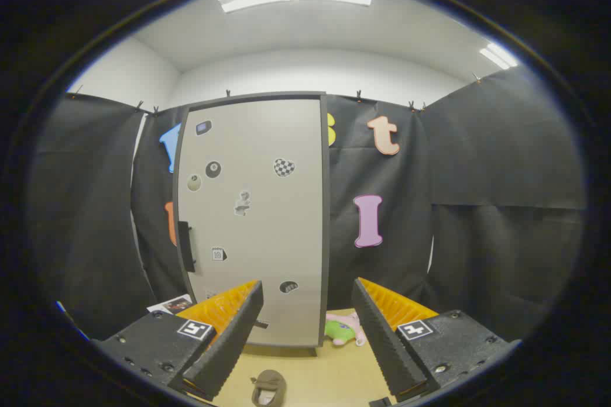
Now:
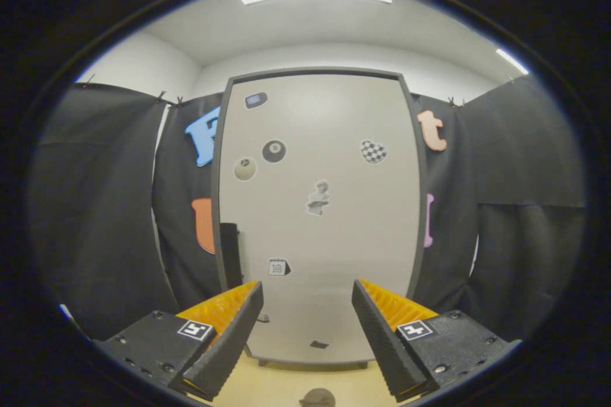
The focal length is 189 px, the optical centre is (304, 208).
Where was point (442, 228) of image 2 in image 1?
[393, 228]
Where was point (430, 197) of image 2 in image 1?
[377, 199]
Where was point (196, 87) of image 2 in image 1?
[173, 95]
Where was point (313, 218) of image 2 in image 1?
[239, 218]
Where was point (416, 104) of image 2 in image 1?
[372, 111]
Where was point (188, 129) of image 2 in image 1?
[162, 138]
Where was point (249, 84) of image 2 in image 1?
[199, 112]
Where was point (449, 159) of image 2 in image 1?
[401, 163]
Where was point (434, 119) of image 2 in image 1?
[388, 124]
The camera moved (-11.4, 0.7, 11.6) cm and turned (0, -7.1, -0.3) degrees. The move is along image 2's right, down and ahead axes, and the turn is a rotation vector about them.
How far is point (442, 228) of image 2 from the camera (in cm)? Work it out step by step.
Same point in image 1: (393, 228)
Lens distortion: too large to triangulate
Depth by eye ~ 77.5 cm
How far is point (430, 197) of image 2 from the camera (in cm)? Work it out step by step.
Same point in image 1: (377, 199)
Lens distortion: too large to triangulate
Depth by eye ~ 78.3 cm
